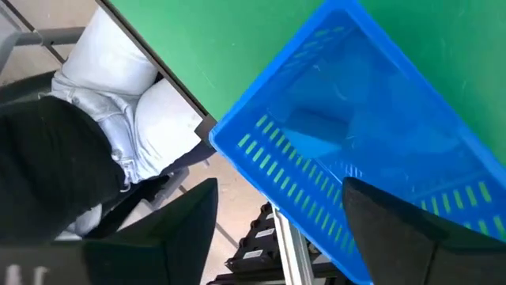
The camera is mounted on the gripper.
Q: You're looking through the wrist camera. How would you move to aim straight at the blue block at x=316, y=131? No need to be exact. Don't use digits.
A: right by three centimetres, up by zero centimetres
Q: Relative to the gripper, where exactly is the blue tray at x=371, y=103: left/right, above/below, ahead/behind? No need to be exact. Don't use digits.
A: right by six centimetres, up by two centimetres, forward by six centimetres
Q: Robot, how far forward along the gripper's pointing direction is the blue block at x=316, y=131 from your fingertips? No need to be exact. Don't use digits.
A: seven centimetres
